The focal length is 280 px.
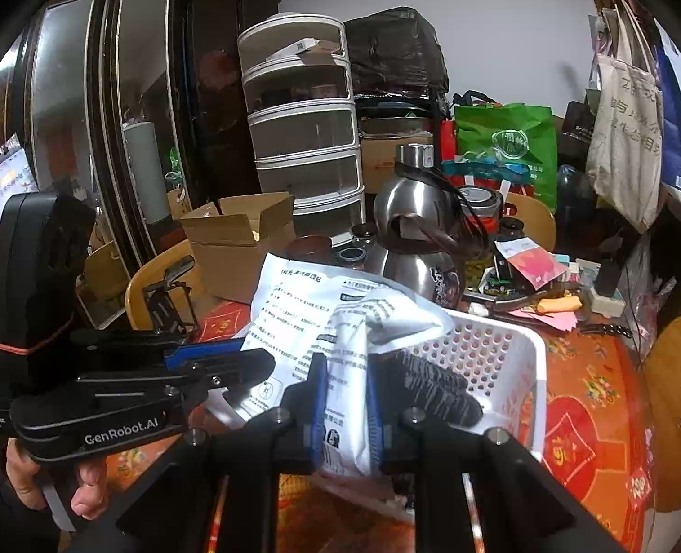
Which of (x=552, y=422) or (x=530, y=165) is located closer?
(x=552, y=422)

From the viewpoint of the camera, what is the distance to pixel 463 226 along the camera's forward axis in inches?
13.04

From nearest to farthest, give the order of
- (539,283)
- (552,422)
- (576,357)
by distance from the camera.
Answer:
(552,422)
(576,357)
(539,283)

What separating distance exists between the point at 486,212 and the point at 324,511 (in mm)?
504

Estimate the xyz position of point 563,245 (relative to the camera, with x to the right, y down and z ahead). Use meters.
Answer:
(0.781, -0.120, 0.734)

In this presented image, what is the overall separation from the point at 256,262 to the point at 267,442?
43.1 centimetres

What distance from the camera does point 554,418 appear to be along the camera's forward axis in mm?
239

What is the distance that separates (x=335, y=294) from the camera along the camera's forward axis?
17.1 centimetres

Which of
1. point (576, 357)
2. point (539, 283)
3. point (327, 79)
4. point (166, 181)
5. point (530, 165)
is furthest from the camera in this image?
point (166, 181)

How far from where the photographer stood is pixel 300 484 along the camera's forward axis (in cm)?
23.5

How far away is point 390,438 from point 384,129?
0.90 m

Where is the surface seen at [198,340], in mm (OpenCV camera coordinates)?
(-270, 118, 463)

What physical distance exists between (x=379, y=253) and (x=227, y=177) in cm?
91.8

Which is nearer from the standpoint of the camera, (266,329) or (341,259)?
(266,329)

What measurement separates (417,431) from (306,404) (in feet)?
0.12

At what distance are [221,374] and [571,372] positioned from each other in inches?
17.79

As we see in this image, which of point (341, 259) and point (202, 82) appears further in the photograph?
point (202, 82)

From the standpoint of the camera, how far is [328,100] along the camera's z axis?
451mm

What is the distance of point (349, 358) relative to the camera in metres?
0.13

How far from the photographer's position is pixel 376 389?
96 millimetres

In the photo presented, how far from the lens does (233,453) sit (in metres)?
0.06

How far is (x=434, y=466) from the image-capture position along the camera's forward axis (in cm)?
5.5

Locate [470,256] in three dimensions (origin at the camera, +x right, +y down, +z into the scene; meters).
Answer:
(0.162, -0.026, 0.318)
